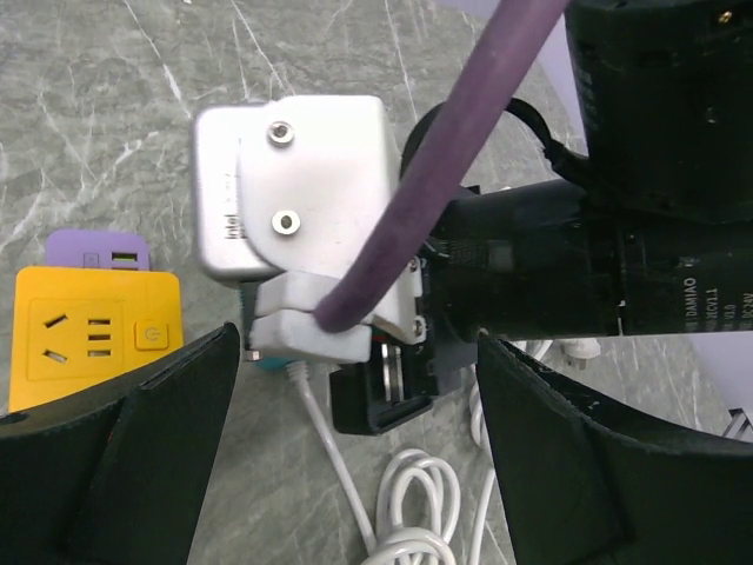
Q1. Pulling the yellow plug adapter seen at <90, 326> to centre it in the picture: is the trailing edge its right or left side?
A1. left

Q2. Drag the yellow plug adapter seen at <90, 326> horizontally toward the nearest side edge of the frame. Which of its sides is at the front, left or right?
A2. left

